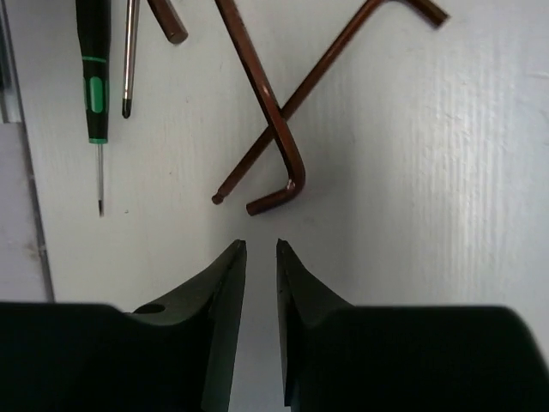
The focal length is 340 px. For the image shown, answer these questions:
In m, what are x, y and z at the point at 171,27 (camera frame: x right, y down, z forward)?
(-0.056, -0.100, 0.182)

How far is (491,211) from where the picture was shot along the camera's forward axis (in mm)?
158

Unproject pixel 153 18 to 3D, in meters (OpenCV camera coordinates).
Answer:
(-0.070, -0.111, 0.192)

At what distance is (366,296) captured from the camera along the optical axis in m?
0.183

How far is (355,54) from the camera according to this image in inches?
6.43

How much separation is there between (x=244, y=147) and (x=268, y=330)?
0.111m

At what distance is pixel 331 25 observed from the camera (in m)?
0.164

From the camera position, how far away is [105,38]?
0.198m

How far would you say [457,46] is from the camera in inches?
5.91

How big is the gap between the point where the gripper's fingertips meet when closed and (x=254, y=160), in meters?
0.059

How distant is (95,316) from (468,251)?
173mm

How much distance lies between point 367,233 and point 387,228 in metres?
0.010

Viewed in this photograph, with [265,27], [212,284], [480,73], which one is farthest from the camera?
[265,27]

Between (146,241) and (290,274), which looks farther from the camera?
(146,241)

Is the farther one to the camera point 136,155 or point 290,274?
point 136,155

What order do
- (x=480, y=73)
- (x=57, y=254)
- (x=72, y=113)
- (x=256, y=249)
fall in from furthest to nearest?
(x=57, y=254)
(x=72, y=113)
(x=256, y=249)
(x=480, y=73)

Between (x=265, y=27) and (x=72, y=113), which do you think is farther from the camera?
(x=72, y=113)

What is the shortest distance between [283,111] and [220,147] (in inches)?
1.68

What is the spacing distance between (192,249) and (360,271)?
103 millimetres

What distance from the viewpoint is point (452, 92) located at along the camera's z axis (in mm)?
154

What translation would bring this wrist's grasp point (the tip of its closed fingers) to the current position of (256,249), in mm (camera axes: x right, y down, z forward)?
(-5, 6, 49)

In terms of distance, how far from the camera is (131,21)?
7.64 inches

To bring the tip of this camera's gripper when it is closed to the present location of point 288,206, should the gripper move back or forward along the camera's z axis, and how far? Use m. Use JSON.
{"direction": "forward", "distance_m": 0.038}

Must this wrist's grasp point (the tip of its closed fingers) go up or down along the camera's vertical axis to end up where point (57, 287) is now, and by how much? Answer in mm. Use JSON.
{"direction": "down", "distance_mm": 42}

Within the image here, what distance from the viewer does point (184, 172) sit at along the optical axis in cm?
20.4

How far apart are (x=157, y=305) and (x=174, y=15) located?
0.169 m

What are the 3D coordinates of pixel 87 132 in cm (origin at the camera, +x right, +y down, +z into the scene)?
(-12.4, -5.2, 22.1)
